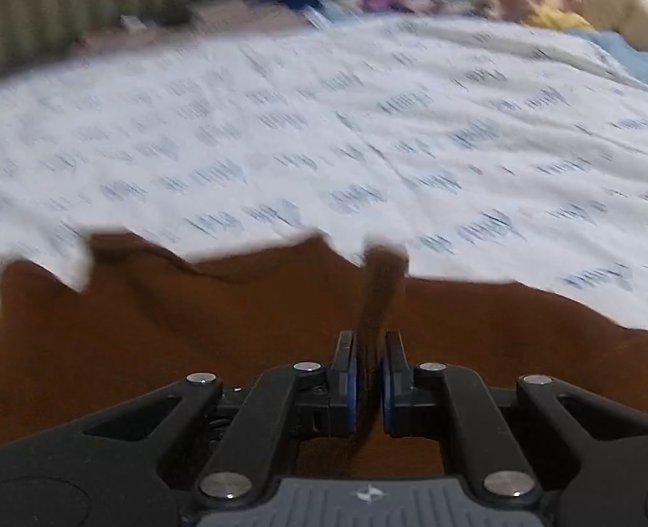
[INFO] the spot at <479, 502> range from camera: 5.7 centimeters
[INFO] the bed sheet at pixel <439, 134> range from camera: 39.9 centimeters
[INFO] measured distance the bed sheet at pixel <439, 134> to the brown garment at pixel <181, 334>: 27.8 centimeters
